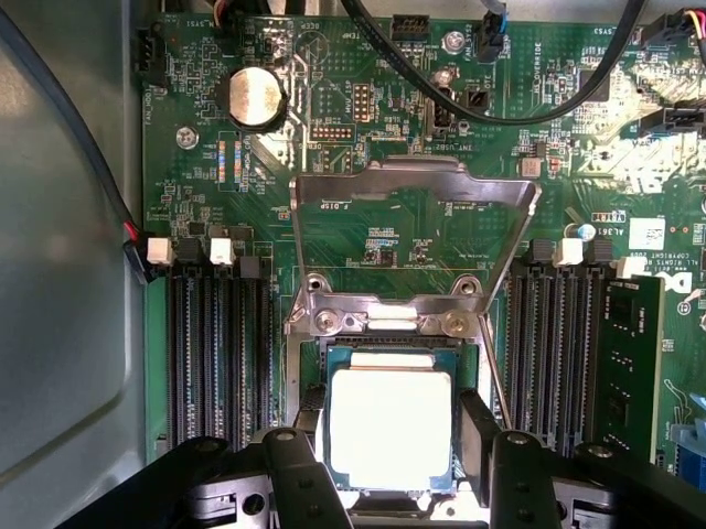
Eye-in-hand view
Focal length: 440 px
Question: How much farther from the camera is the fitted memory stick seen at (629, 364) than the raised metal load plate seen at (414, 182)?
Answer: About 38 mm

Question: Between the cpu seen at (391, 429) and the spot at pixel (81, 164), which is further from where the shot was taken?
Answer: The cpu seen at (391, 429)

Question: How far back from the lens is the spot at pixel (466, 347)?
Answer: About 159 mm

Question: distance camera the spot at pixel (18, 214)
Answer: About 101 mm

Question: distance camera the spot at pixel (273, 400)
Answer: About 160 mm

Question: What's the distance to the spot at pixel (191, 226) from the camera position?
Answer: About 157 mm

